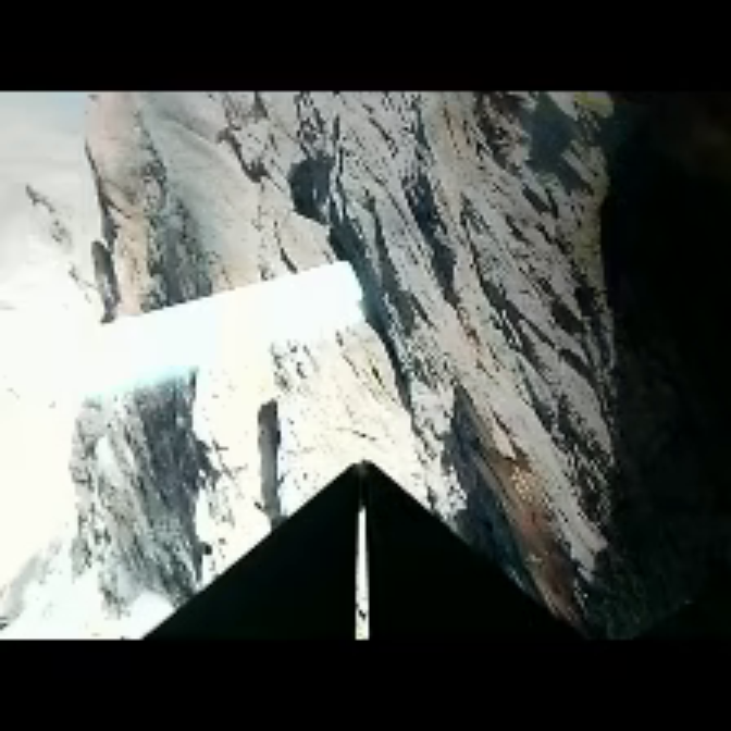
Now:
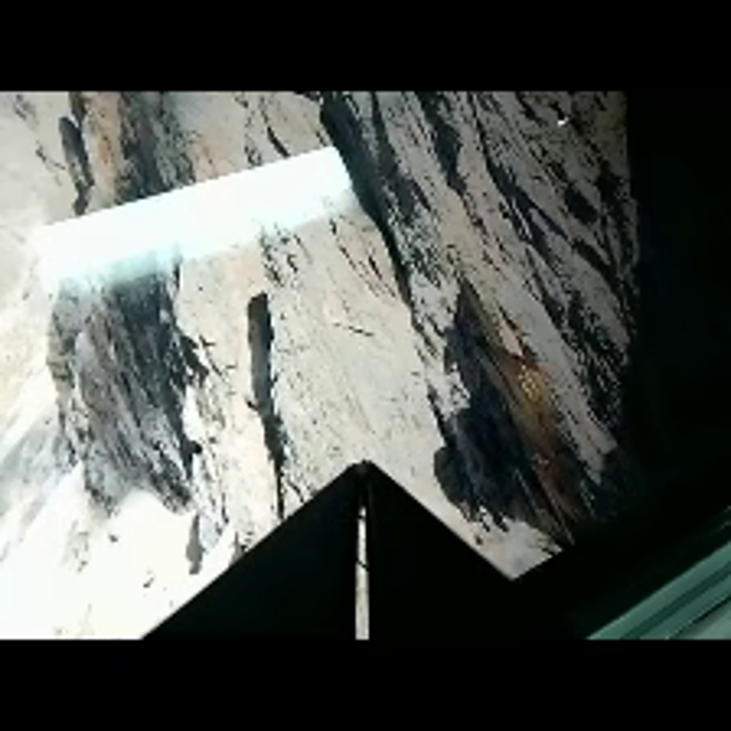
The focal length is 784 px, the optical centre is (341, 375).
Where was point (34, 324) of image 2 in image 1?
[59, 432]
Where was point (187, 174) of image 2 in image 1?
[206, 291]
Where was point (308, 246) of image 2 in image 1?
[315, 355]
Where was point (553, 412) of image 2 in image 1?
[545, 512]
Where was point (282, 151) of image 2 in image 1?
[292, 269]
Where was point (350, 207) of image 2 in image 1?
[354, 319]
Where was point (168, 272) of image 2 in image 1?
[185, 380]
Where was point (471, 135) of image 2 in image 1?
[465, 254]
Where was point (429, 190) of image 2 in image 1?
[426, 304]
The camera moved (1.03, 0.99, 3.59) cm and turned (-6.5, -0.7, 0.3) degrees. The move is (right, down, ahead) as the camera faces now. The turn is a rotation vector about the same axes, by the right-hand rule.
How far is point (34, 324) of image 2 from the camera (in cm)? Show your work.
Same point in image 1: (59, 432)
Lens distortion: small
Corrected for the turn = (59, 432) rotated by (6.5, 0.7, -0.3) degrees = (70, 344)
Shift in x = 70 - 34 = 36 px
Pixels from centre = 70 - 341 = -271 px
Depth = (focal length * move right - pixels from centre * move ahead) / shift = (784 * 1.03 - (-271) * 3.59) / 36 = (807.52 - (-972.89)) / 36 = 1780.41 / 36 = 49.5 cm
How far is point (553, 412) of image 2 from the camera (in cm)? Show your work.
Same point in image 1: (545, 512)
Lens distortion: small
Corrected for the turn = (545, 512) rotated by (6.5, 0.7, -0.3) degrees = (553, 421)
Shift in y = 421 - 412 = 9 px, too small to triangulate
Depth by eye ≈ 61.4 cm
